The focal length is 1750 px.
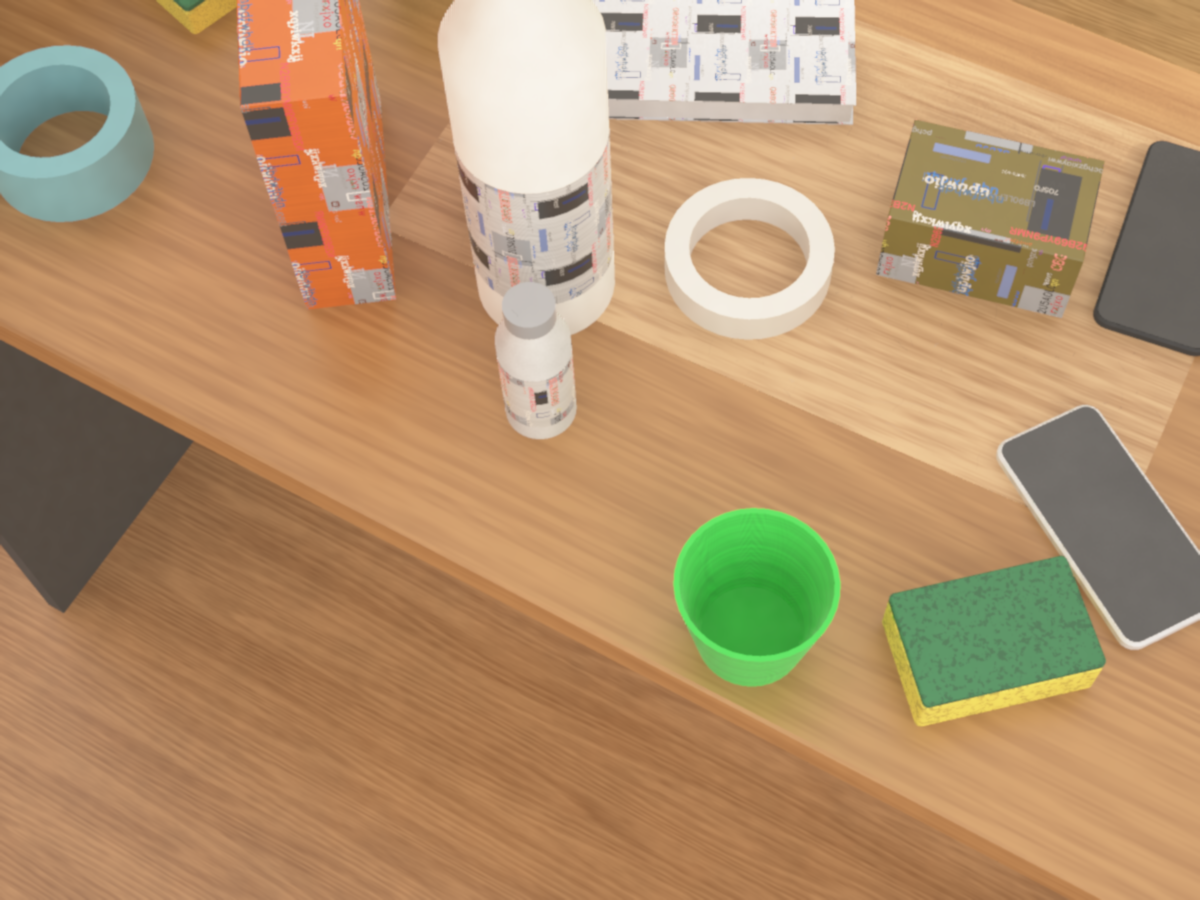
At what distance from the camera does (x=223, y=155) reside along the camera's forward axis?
117.4cm

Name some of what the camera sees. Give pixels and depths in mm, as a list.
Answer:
- sponge [992, 640]: 958 mm

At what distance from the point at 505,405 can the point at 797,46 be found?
1.087ft

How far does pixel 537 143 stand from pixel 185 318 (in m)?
0.310

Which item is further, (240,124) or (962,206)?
(240,124)

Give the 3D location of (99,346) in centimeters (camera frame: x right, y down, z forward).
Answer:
(-31.7, -6.6, 110.7)

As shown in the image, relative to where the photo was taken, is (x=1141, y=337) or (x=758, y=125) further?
(x=758, y=125)

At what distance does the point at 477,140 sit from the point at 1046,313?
390mm

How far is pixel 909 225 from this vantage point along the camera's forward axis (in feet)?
3.472

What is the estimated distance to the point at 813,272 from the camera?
1088 millimetres

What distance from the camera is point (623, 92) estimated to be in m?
1.162

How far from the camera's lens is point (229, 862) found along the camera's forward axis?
1.676 m

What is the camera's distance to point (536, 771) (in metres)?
1.709

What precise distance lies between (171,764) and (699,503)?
87.8 cm

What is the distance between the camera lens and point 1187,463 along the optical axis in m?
1.047

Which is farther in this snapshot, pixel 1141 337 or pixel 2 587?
pixel 2 587

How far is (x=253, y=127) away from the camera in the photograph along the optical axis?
3.117ft

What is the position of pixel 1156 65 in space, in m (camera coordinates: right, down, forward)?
(0.378, -0.261, 1.186)
